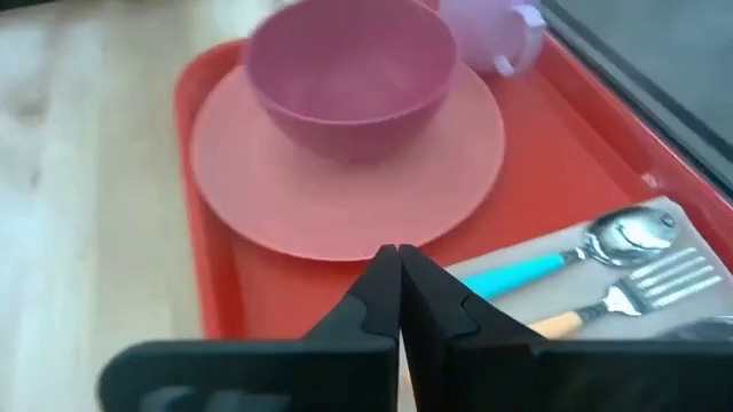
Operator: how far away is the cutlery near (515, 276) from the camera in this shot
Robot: 0.23 m.
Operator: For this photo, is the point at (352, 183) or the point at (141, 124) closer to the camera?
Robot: The point at (352, 183).
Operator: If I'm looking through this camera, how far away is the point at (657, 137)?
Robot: 0.28 m.
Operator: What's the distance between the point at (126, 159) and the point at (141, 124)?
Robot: 0.04 m.
